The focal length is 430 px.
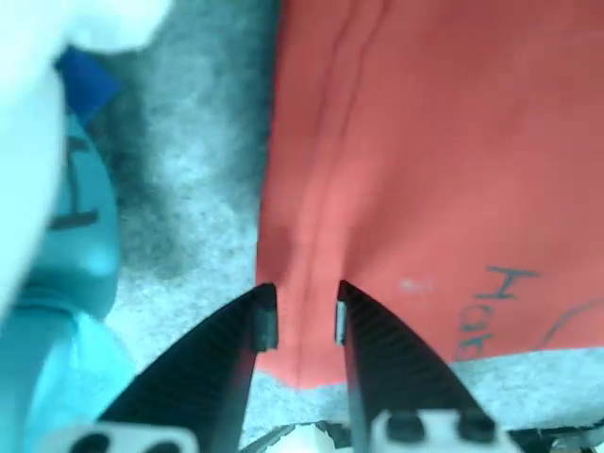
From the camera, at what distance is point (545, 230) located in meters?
0.145

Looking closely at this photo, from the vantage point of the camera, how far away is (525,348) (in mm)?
196

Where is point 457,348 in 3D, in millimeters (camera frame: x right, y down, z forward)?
(69, 53, 189)

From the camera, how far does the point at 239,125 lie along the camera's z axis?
108mm

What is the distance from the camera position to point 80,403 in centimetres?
10.5

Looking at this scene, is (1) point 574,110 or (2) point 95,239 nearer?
(2) point 95,239

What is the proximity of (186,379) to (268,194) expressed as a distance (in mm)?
55

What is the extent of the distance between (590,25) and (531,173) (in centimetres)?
4.2

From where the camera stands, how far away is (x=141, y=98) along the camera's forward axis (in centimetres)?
10.1

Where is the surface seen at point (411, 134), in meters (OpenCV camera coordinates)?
(0.030, -0.025, 0.115)

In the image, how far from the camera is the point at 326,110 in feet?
0.355

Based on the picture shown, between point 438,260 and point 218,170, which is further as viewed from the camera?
point 438,260

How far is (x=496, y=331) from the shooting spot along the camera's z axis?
0.184 meters

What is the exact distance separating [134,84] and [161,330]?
9.5cm

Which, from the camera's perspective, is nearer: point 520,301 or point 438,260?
point 438,260

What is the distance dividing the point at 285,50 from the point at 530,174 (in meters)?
0.082

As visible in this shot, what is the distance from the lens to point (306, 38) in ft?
0.314
